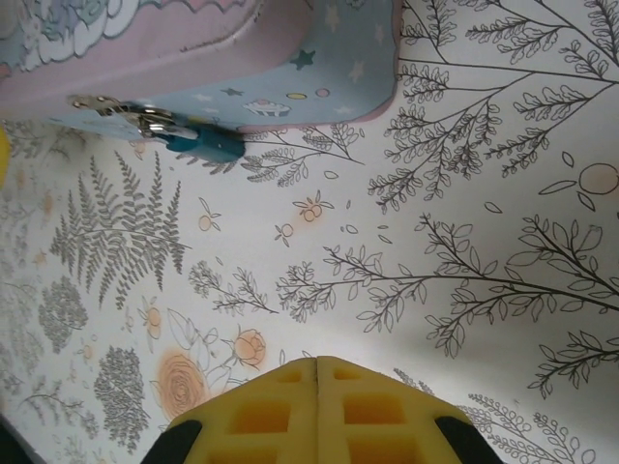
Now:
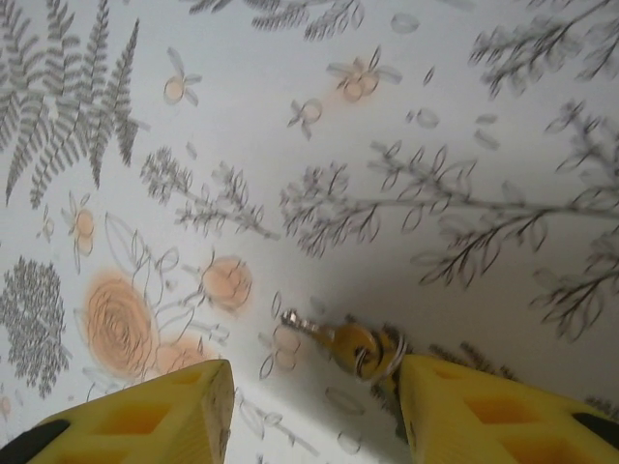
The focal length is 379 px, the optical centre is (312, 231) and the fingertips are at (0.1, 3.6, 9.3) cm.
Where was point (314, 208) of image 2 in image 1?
[296, 291]
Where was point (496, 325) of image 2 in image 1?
[411, 353]
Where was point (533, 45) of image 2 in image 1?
[399, 183]
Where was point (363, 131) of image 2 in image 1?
[317, 240]
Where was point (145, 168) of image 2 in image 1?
[191, 275]
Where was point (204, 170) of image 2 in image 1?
[228, 273]
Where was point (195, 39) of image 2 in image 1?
[215, 190]
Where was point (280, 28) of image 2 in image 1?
[263, 181]
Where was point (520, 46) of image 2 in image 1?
[393, 184]
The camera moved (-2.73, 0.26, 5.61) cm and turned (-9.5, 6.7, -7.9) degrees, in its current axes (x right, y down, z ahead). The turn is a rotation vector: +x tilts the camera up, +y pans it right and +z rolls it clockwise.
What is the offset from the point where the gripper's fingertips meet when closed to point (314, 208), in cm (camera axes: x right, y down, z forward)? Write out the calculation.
In image 1: (296, 291)
Lens distortion: small
Corrected for the turn = (296, 291) rotated by (9.5, -6.7, 7.9) degrees = (248, 222)
Shift in x = 248 - 314 = -66 px
Pixels from centre = 248 - 312 = -64 px
Depth = (focal length * move right - pixels from centre * move ahead) / shift = (379 * (-2.73) - (-64) * 5.61) / (-66) = (-1034.67 - (-359.04)) / (-66) = -675.63 / (-66) = 10.2 cm
Right of the camera = (x - centre x) * depth / focal length = (314 - 312) * 10.2 / 379 = 0.1 cm
Down from the camera = (y - centre y) * depth / focal length = (208 - 231) * 10.2 / 379 = -0.6 cm
From the fingertips = (right, down, depth) - fingertips = (0.1, -0.6, 10.2) - (0.1, 3.6, 9.3) = (0.0, -4.2, 0.9) cm
Between the fingers? no
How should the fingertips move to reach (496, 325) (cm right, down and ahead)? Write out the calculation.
In image 1: (411, 353)
Lens distortion: small
Corrected for the turn = (411, 353) rotated by (9.5, -6.7, 7.9) degrees = (350, 294)
Shift in x = 350 - 496 = -146 px
Pixels from centre = 350 - 312 = 38 px
Depth = (focal length * move right - pixels from centre * move ahead) / shift = (379 * (-2.73) - 38 * 5.61) / (-146) = (-1034.67 - 213.18) / (-146) = -1247.85 / (-146) = 8.5 cm
Right of the camera = (x - centre x) * depth / focal length = (496 - 312) * 8.5 / 379 = 4.1 cm
Down from the camera = (y - centre y) * depth / focal length = (325 - 231) * 8.5 / 379 = 2.1 cm
From the fingertips = (right, down, depth) - fingertips = (4.1, 2.1, 8.5) - (0.1, 3.6, 9.3) = (4.0, -1.5, -0.8) cm
Between the fingers? maybe
